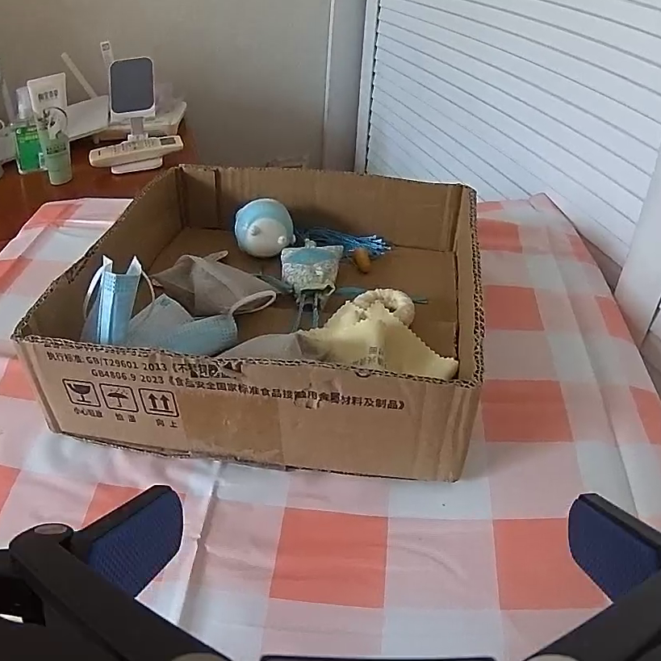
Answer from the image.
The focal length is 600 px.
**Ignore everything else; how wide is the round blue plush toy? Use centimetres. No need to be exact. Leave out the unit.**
5

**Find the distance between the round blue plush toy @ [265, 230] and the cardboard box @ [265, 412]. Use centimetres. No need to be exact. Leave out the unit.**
20

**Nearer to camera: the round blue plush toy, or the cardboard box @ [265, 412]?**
cardboard box

